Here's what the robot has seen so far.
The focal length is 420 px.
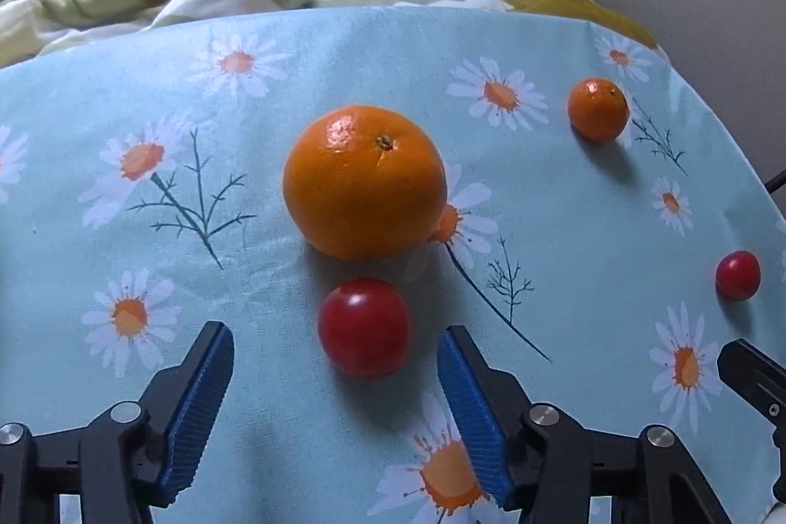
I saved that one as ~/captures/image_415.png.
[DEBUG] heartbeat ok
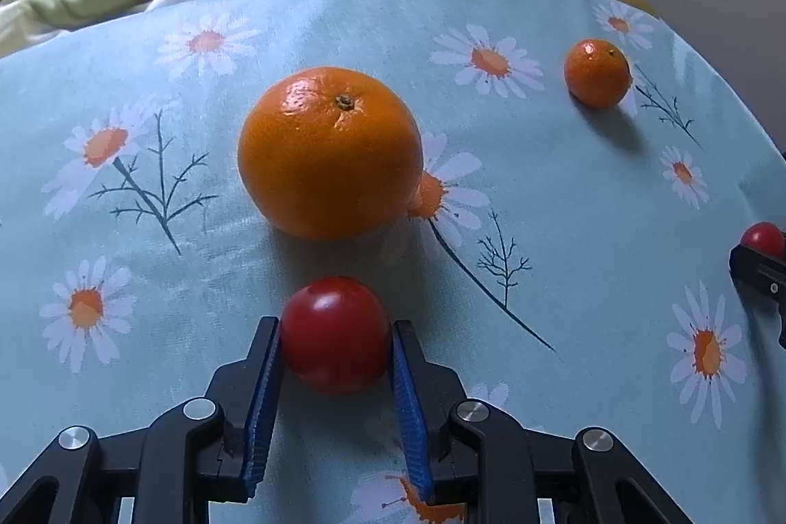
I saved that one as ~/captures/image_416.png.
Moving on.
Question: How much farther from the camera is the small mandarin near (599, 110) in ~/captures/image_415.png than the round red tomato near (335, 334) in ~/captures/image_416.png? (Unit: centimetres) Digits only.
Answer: 8.6

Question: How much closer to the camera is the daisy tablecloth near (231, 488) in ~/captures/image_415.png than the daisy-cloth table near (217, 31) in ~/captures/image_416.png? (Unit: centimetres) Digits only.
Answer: 8.3

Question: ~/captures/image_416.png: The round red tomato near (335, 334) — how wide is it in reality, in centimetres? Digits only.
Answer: 2.9

